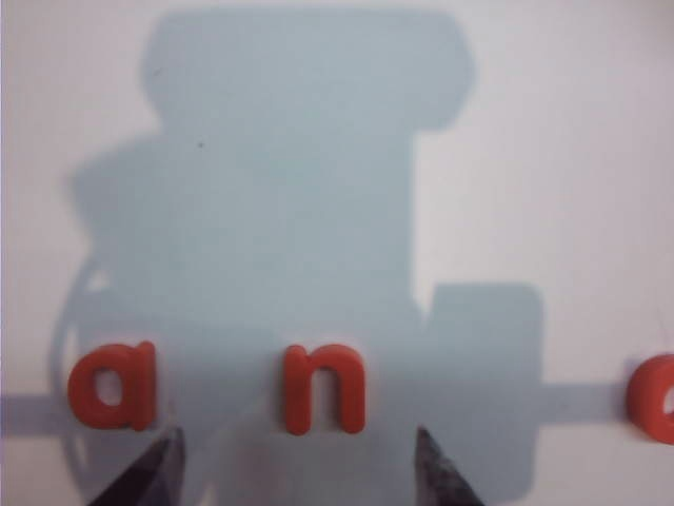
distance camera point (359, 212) 131 millimetres.
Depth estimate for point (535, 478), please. 141 millimetres.
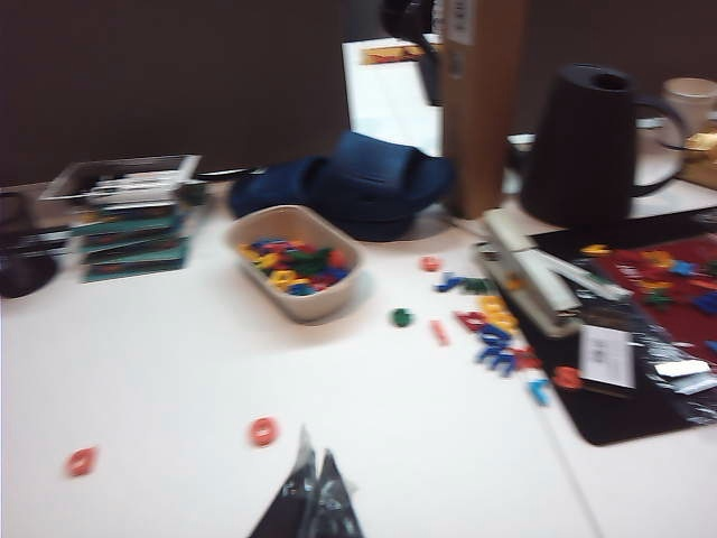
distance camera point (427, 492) 389 millimetres.
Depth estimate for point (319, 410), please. 456 millimetres.
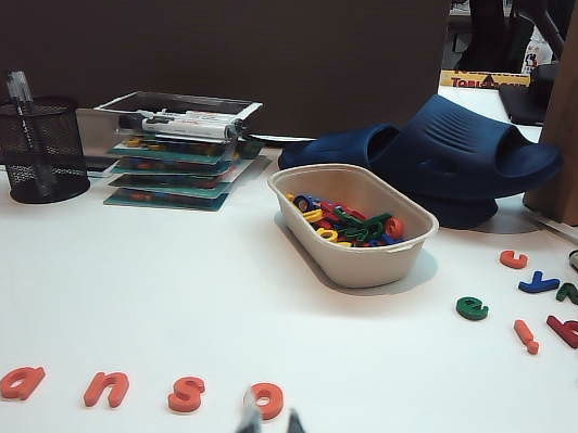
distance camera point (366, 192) 521 millimetres.
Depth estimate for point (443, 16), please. 622 millimetres.
